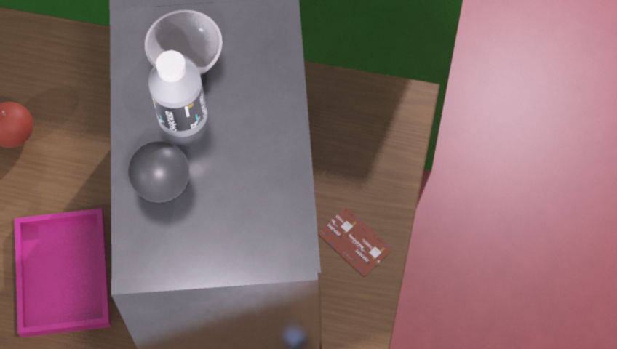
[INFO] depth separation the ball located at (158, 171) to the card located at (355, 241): 0.3 m.
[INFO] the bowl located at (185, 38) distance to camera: 1.4 m.
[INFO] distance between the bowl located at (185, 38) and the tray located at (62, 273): 0.4 m.
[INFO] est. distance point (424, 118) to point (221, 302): 0.5 m.
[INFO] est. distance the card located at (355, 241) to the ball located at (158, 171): 0.4 m.
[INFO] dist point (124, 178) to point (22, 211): 0.3 m.
